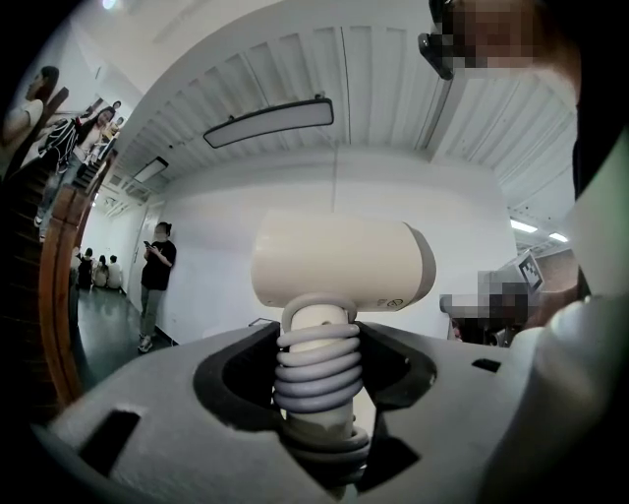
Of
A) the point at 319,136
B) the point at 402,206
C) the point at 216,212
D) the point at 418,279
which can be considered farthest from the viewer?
the point at 216,212

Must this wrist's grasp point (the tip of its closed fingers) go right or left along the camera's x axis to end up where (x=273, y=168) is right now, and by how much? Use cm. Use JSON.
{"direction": "left", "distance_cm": 48.2}

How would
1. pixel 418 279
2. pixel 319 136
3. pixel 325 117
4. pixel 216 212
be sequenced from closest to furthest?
pixel 418 279 < pixel 325 117 < pixel 319 136 < pixel 216 212

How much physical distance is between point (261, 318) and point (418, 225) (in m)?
1.487

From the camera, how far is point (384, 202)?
117.8cm

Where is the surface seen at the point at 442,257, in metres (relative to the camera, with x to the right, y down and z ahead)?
(1.022, 0.058, 0.969)

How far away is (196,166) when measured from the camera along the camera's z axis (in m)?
1.870

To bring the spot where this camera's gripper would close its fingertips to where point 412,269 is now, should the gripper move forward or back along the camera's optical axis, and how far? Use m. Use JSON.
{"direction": "back", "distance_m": 0.032}

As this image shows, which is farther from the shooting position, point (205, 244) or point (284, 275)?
point (205, 244)

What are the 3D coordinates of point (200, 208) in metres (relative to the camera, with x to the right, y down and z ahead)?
(-1.569, -0.573, 1.687)

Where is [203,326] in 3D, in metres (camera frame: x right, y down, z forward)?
(-1.170, 0.804, 1.245)

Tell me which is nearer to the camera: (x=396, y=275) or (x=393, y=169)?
(x=396, y=275)

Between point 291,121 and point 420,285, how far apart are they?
1.318 metres

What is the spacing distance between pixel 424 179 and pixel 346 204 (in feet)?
2.698

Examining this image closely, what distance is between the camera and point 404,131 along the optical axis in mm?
1121

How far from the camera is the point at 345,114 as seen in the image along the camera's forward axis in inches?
42.89

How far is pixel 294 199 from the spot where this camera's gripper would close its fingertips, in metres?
1.388

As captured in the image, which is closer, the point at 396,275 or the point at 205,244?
the point at 396,275

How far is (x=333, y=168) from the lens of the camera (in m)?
1.371

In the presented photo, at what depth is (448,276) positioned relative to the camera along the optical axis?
92.5 cm

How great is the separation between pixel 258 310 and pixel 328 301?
1.292 m

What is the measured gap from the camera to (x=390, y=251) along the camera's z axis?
81 millimetres

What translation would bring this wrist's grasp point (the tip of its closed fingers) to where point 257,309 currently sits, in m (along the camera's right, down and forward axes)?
(-0.506, 0.458, 1.065)

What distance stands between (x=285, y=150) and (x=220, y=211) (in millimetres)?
1079

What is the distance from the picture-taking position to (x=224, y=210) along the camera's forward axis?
5.100 feet

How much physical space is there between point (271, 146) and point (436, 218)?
1.934 meters

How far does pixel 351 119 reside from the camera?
1.131 m
